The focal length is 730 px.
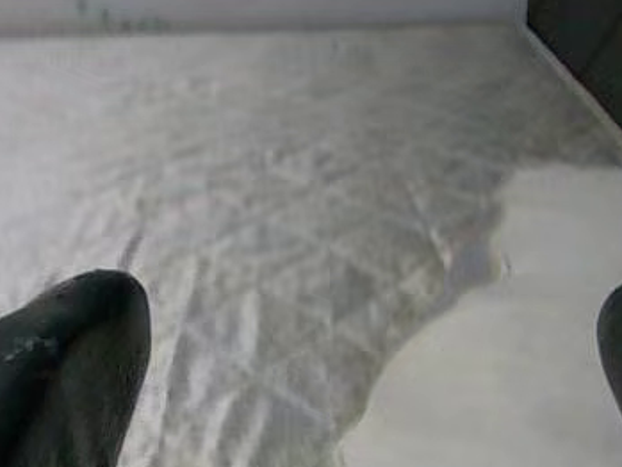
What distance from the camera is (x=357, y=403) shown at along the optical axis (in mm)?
599

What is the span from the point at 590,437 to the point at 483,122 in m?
0.741

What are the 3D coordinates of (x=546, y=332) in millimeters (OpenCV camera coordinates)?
(139, 59, 422)

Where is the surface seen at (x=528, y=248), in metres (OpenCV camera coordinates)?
(0.159, 0.012, 0.526)

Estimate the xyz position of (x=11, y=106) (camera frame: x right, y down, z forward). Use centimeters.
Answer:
(-45.3, -19.2, 112.3)

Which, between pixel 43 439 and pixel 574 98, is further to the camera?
pixel 574 98

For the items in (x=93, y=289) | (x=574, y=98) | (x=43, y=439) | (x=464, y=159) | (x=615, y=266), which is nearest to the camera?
(x=43, y=439)

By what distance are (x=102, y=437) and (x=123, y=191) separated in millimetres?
839

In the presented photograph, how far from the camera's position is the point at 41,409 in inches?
2.65

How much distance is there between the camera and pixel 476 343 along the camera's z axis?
43.6cm

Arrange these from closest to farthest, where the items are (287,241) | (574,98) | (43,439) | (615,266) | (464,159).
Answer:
(43,439) < (615,266) < (287,241) < (464,159) < (574,98)

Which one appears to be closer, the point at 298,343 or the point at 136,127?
the point at 298,343

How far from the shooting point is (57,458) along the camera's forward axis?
71mm

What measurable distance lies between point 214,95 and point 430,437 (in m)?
0.848

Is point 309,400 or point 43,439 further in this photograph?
point 309,400

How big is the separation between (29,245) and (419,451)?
56.9cm

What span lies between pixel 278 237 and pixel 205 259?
3.38 inches

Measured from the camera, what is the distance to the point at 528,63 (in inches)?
47.89

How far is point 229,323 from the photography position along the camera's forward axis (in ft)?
2.248

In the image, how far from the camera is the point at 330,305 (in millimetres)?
706

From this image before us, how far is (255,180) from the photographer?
91.2 centimetres

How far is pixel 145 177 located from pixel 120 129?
158 millimetres

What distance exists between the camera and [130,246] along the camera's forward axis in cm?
79.6
